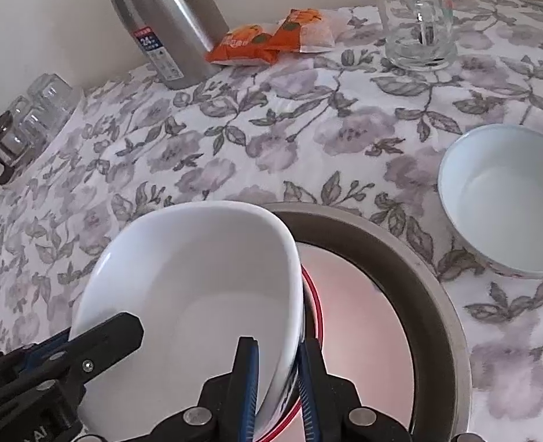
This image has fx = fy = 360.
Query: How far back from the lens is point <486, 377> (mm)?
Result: about 177 mm
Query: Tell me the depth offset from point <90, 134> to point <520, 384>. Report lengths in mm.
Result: about -377 mm
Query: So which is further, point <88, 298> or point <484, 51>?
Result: point <484, 51>
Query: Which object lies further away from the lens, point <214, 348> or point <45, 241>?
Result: point <45, 241>
